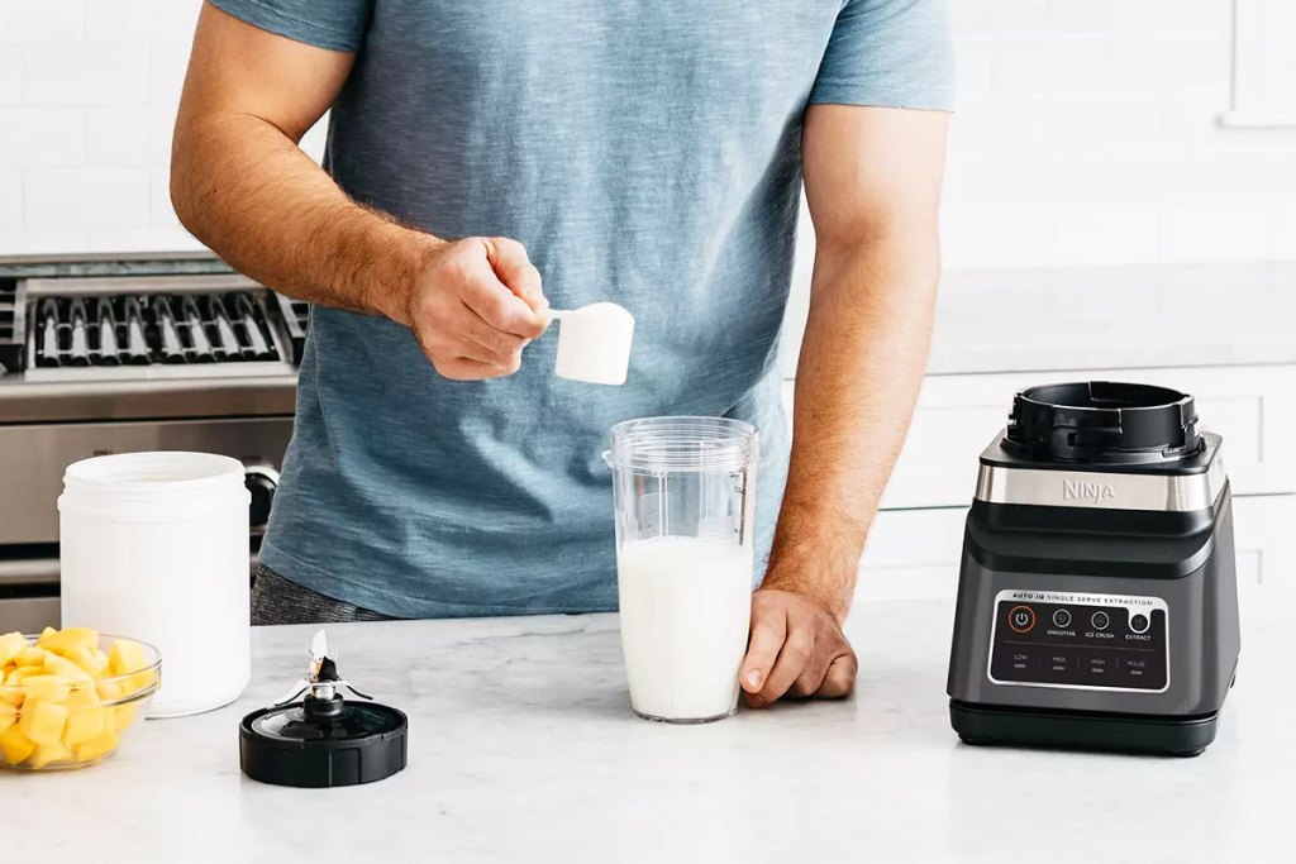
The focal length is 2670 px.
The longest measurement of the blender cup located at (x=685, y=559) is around 20 cm.
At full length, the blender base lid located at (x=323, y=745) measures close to 10 cm.
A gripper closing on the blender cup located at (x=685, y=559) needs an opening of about 9 cm.
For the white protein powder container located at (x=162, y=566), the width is 13 cm.
